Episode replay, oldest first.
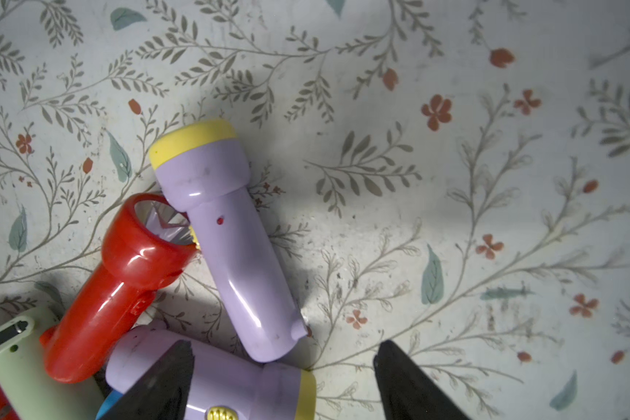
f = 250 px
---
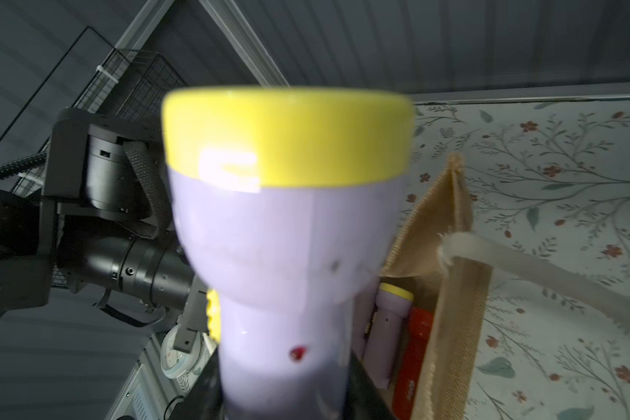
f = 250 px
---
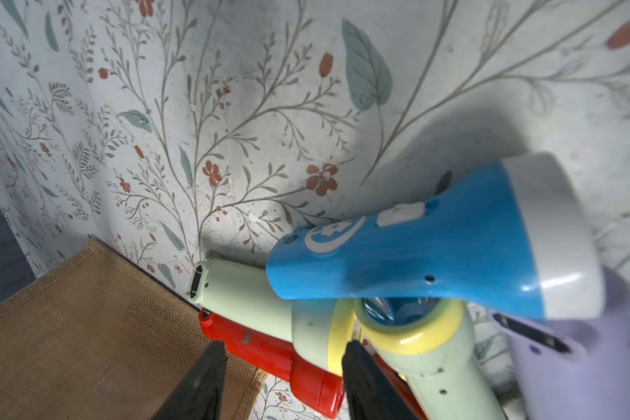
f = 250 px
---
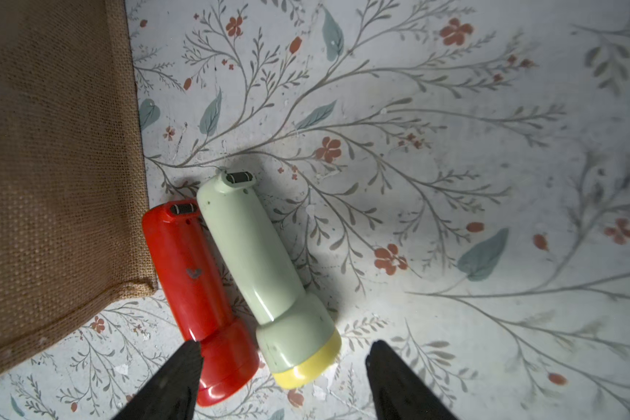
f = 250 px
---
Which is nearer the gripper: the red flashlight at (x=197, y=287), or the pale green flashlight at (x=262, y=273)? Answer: pale green flashlight
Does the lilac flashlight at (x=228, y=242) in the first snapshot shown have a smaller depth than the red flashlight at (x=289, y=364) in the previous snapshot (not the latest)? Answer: Yes
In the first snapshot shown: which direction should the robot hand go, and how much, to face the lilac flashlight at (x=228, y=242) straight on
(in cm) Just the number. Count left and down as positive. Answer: [3.0, -2.2]
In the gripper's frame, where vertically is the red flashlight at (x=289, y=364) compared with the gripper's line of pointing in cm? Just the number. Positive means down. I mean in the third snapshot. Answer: 7.4
